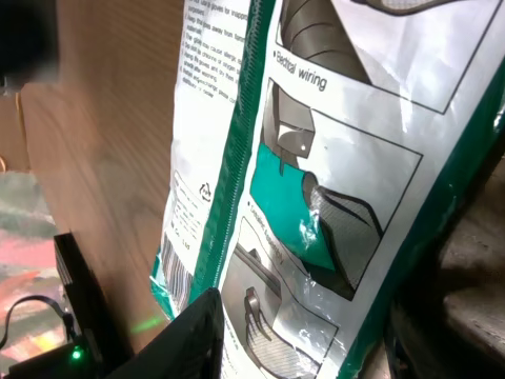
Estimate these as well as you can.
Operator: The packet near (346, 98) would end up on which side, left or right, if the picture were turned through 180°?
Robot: left
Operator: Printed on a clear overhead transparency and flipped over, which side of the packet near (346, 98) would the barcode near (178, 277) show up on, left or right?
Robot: right
